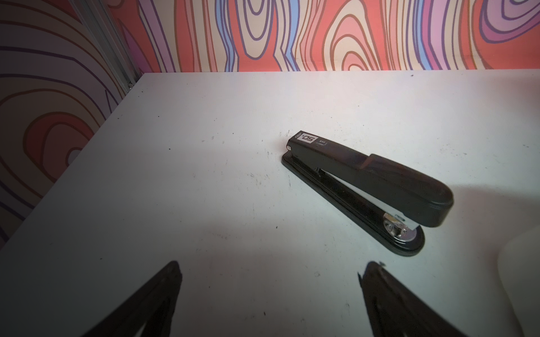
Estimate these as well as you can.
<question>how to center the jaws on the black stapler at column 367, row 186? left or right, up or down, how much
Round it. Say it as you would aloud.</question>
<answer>Eight centimetres to the right, then zero centimetres up.</answer>
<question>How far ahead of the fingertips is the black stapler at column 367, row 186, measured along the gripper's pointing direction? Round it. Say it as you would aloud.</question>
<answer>Seven centimetres.</answer>
